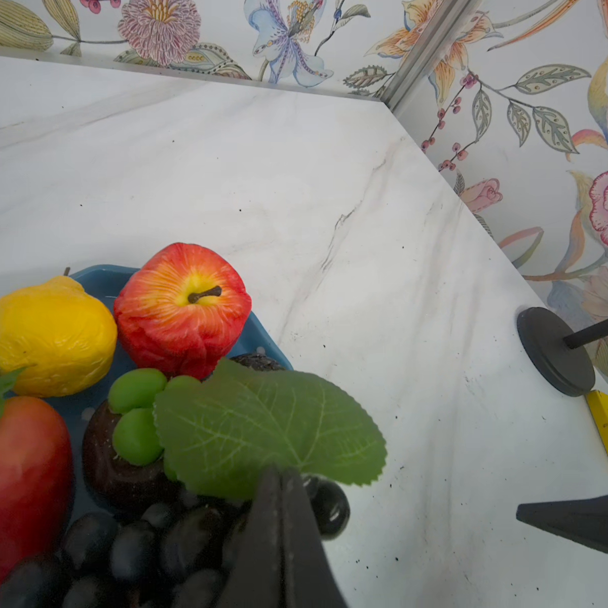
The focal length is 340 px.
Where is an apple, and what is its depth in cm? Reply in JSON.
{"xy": [182, 307], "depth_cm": 16.5}
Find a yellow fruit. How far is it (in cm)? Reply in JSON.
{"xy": [47, 328], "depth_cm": 14.8}
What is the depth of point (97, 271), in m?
0.210
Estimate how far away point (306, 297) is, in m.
0.309
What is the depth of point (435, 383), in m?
0.327
